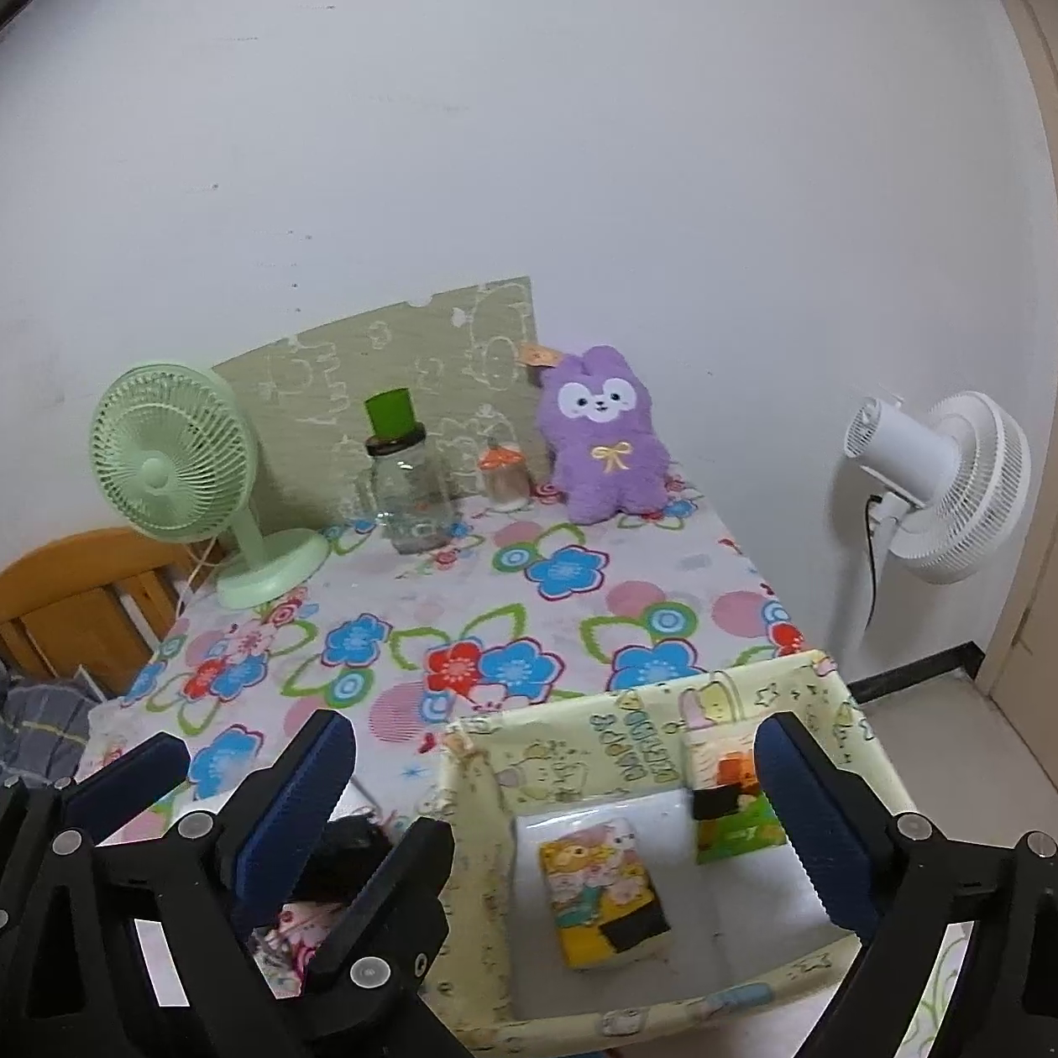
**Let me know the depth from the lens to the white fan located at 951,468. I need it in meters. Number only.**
0.528

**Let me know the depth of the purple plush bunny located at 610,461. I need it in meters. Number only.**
0.558

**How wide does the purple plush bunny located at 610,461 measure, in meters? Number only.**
0.121

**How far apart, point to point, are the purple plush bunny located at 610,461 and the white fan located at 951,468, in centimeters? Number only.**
46.7

